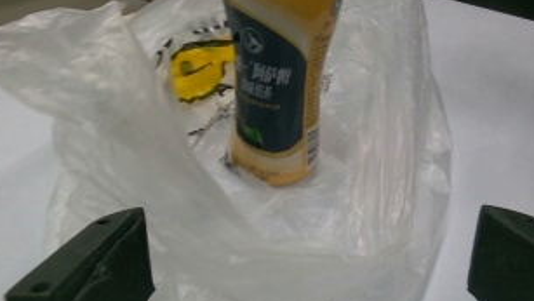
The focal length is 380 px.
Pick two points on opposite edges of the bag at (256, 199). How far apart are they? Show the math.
Physical span: about 25.3 cm
Endpoints: (53, 199), (447, 199)
Span in the image = 447 - 53 = 394 px
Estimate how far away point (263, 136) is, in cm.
22.3
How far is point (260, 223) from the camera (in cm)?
22.9
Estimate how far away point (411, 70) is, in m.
0.35
